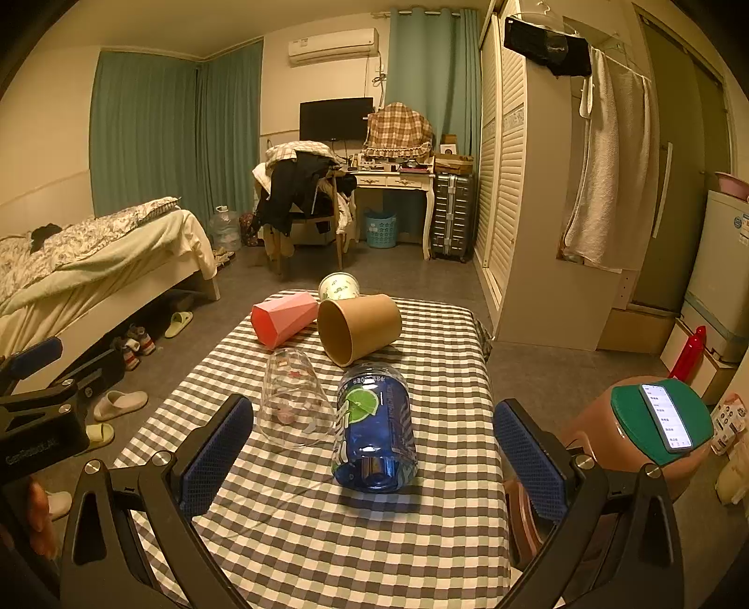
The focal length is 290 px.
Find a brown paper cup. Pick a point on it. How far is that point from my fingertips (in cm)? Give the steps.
Where the fingertips would meet: pixel (376, 394), depth ≈ 12.9 cm
Brown paper cup: pixel (352, 326), depth ≈ 33.9 cm
Ahead = object depth − fingertip depth = 33.9 − 12.9 = 21.0 cm
Right of the fingertips ≈ -2.6 cm
Down from the fingertips ≈ -2.3 cm
Distance = √(ahead² + right² + down²) = √(21.0² + (-2.6)² + (-2.3)²) = 21.3 cm
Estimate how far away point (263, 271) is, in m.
2.09
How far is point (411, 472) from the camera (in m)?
0.20
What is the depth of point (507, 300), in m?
1.20
